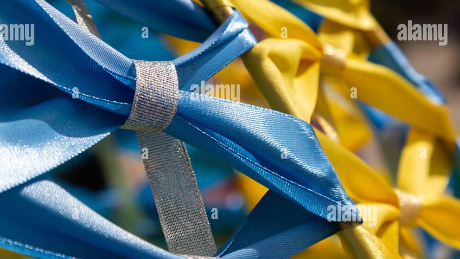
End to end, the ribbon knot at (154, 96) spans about 19 mm.
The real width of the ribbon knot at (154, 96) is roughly 12 mm.
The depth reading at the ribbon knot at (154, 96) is 278 mm.
